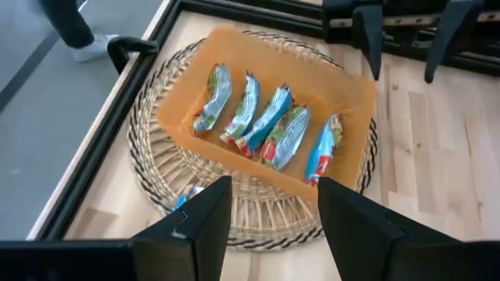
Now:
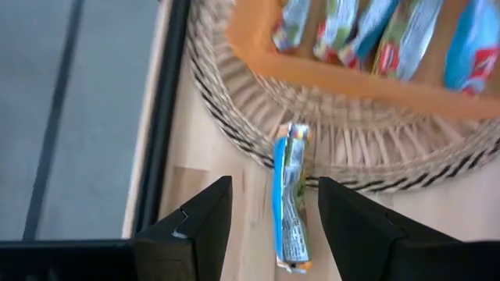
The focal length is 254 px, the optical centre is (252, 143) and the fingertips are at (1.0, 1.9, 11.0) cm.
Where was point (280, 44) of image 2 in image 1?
[197, 127]
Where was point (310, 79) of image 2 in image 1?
[215, 156]
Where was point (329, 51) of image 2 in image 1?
[229, 138]
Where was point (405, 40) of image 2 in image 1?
[282, 141]
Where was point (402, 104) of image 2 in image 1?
[278, 185]
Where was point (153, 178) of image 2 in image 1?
[64, 213]
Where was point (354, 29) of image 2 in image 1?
[250, 127]
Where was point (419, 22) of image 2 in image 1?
[293, 132]
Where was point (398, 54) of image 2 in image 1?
[275, 149]
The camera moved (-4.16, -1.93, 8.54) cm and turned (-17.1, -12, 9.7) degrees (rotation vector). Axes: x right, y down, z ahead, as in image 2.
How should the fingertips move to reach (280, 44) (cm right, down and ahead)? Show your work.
Match in image 1: (197, 127)
Lens distortion: small
With the camera's turn undone = (197, 127) rotated by (17.1, 12, -9.7) degrees = (241, 54)
Disparity in x = 241 − 280 = -39 px
Pixels from centre = 241 − 252 = -11 px
Depth = (focal length × move right − pixels from centre × move ahead) ÷ disparity = (254 × (-4.16) − (-11) × 8.54) ÷ (-39) = (-1056.64 − (-93.94)) ÷ (-39) = -962.7 ÷ (-39) = 24.7 cm
Right of the camera = (x − centre x) × depth ÷ focal length = (280 − 252) × 24.7 ÷ 254 = 2.7 cm
Down from the camera = (y − centre y) × depth ÷ focal length = (44 − 143) × 24.7 ÷ 254 = -9.6 cm
Offset = (right, down, depth) − fingertips = (2.7, -9.6, 24.7) − (1.0, 1.9, 11.0) = (1.7, -11.5, 13.7) cm
If I closed now, would that point be between the fingertips? no
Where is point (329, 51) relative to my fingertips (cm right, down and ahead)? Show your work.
Match in image 1: (229, 138)
Lens distortion: small
With the camera's turn undone = (229, 138) rotated by (17.1, 12, -9.7) degrees = (275, 59)
Disparity in x = 275 − 329 = -54 px
Pixels from centre = 275 − 252 = 23 px
Depth = (focal length × move right − pixels from centre × move ahead) ÷ disparity = (254 × (-4.16) − 23 × 8.54) ÷ (-54) = (-1056.64 − 196.42) ÷ (-54) = -1253.06 ÷ (-54) = 23.2 cm
Right of the camera = (x − centre x) × depth ÷ focal length = (329 − 252) × 23.2 ÷ 254 = 7.0 cm
Down from the camera = (y − centre y) × depth ÷ focal length = (51 − 143) × 23.2 ÷ 254 = -8.4 cm
Offset = (right, down, depth) − fingertips = (7.0, -8.4, 23.2) − (1.0, 1.9, 11.0) = (6.0, -10.3, 12.2) cm
If I closed now, would that point be between the fingertips? no
